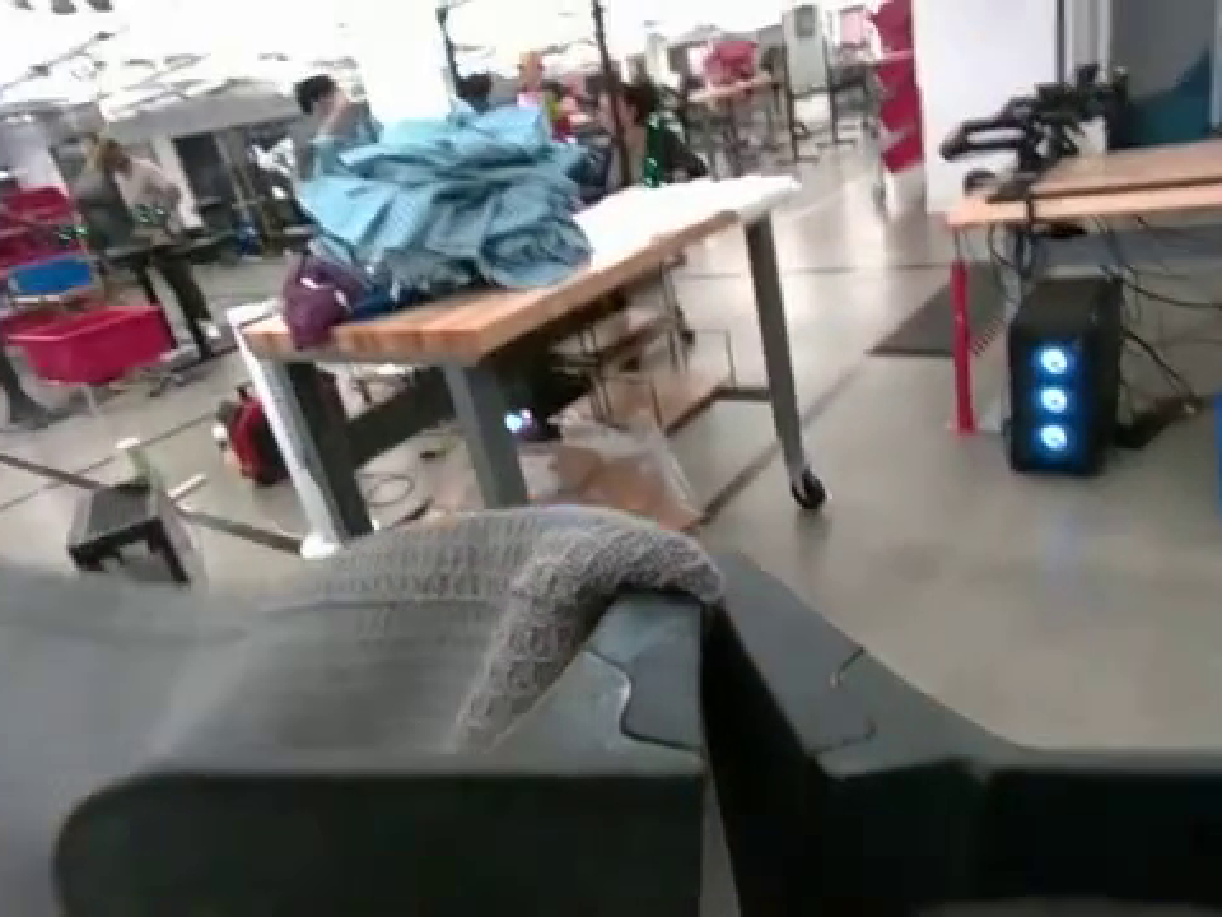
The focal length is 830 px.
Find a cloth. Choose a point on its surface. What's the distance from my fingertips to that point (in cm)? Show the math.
Where the fingertips would meet: at (694, 598), depth ~ 10.9 cm
Cloth: at (441, 205), depth ~ 158.5 cm
Forward = object depth - fingertip depth = 158.5 - 10.9 = 147.6 cm
Right of the fingertips ~ -34.2 cm
Down from the fingertips ~ -50.3 cm
Distance = sqrt(forward**2 + right**2 + down**2) = sqrt(147.6**2 + (-34.2)**2 + (-50.3)**2) = 159.6 cm
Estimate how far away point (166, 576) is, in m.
2.348
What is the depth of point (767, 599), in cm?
9.0
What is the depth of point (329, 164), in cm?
167.1
